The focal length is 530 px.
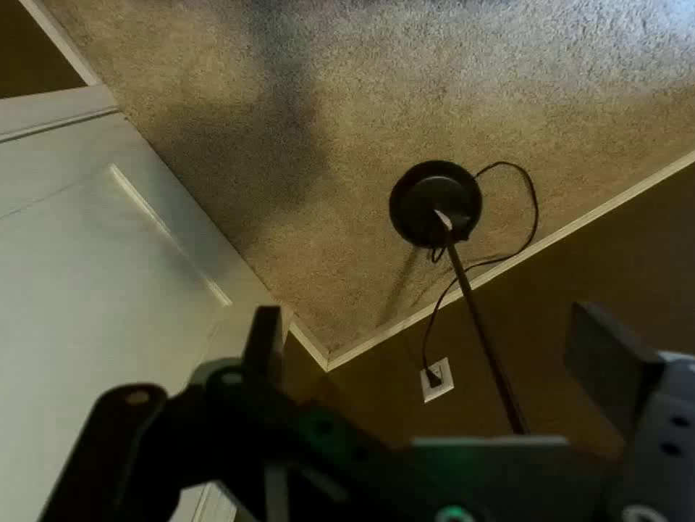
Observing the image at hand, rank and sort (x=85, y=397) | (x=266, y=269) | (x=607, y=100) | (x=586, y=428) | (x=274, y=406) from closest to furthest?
(x=274, y=406)
(x=85, y=397)
(x=586, y=428)
(x=607, y=100)
(x=266, y=269)

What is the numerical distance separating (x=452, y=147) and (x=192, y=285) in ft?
2.044

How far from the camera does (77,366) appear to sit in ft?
2.239

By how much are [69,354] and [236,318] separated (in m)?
0.436

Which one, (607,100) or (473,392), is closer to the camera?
(473,392)

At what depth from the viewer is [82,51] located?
3.648ft

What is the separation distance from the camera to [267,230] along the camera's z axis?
1.268m

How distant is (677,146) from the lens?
114.7 centimetres

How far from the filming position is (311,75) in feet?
3.634

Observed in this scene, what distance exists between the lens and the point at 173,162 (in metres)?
1.205

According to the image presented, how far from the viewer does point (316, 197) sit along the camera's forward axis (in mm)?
1225

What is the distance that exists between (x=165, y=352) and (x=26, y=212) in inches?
11.63

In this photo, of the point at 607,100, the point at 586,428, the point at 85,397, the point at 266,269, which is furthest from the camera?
the point at 266,269

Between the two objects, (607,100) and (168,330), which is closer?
(168,330)

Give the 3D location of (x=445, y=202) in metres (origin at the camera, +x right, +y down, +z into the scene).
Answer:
(0.213, -0.127, 1.170)

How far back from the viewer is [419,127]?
1147mm

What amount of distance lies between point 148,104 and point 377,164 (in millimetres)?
522

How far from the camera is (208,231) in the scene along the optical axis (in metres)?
1.221

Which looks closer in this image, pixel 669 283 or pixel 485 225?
pixel 669 283

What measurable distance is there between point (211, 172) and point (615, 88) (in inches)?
34.34

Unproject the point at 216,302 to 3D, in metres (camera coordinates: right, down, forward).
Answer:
(-0.271, 0.086, 1.081)

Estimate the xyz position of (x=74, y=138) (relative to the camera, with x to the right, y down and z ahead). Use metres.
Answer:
(-0.508, -0.227, 0.969)

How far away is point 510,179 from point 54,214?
0.904 meters
